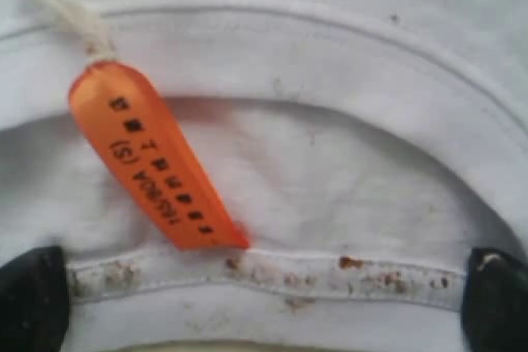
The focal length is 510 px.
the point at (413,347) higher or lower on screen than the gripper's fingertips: lower
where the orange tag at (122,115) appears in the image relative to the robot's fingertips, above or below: above
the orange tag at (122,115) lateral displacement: left: 0.029 metres
